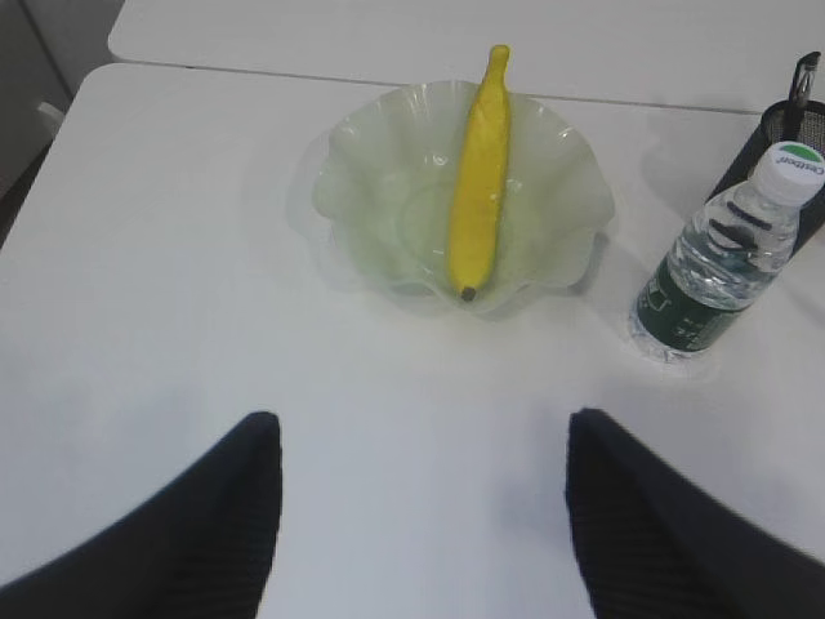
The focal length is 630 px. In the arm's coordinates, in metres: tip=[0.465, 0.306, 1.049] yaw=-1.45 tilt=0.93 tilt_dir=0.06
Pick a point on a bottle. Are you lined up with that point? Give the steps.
Bottle: pixel (735, 245)
Spot straight below the gripper: (369, 611)
Gap right in the image ≈ 0.191 m
Gap up in the image ≈ 0.176 m
Image right, in the arm's axes = (cos(yaw), sin(yaw)) = (cos(-1.45), sin(-1.45)) = (0.121, -0.993)
Image up, in the arm's axes = (-sin(yaw), cos(yaw)) = (0.993, 0.121)
Move = gap right * image right + gap up * image up = 0.191 * (0.121, -0.993) + 0.176 * (0.993, 0.121) = (0.198, -0.168) m
New position = tip + move = (0.465, 0.306) + (0.198, -0.168) = (0.663, 0.138) m
Length of the move = sqrt(0.198^2 + (-0.168)^2) = 0.260 m
Lined up (within 0.02 m)? 0.260 >= 0.02, so no
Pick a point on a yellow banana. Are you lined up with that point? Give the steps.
Yellow banana: pixel (482, 168)
Spot straight below the gripper: (369, 611)
Gap right in the image ≈ 0.070 m
Gap up in the image ≈ 0.302 m
Image right, in the arm's axes = (cos(yaw), sin(yaw)) = (cos(-1.45), sin(-1.45)) = (0.121, -0.993)
Image up, in the arm's axes = (-sin(yaw), cos(yaw)) = (0.993, 0.121)
Move = gap right * image right + gap up * image up = 0.070 * (0.121, -0.993) + 0.302 * (0.993, 0.121) = (0.308, -0.033) m
New position = tip + move = (0.465, 0.306) + (0.308, -0.033) = (0.773, 0.273) m
Length of the move = sqrt(0.308^2 + (-0.033)^2) = 0.310 m
Lined up (within 0.02 m)? 0.310 >= 0.02, so no
